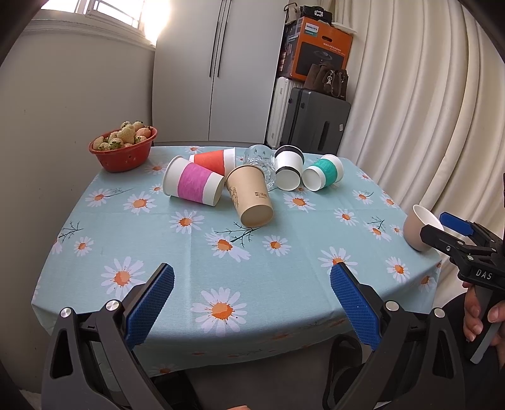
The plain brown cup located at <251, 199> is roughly 5.7 cm across.
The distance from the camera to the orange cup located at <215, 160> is 35.7 cm.
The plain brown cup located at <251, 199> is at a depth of 28.3 cm.
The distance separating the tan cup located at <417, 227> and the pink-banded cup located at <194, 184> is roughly 43.6 cm.
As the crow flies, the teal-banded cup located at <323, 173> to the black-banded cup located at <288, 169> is 8.7 cm.
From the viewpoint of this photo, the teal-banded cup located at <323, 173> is 40.2 cm away.
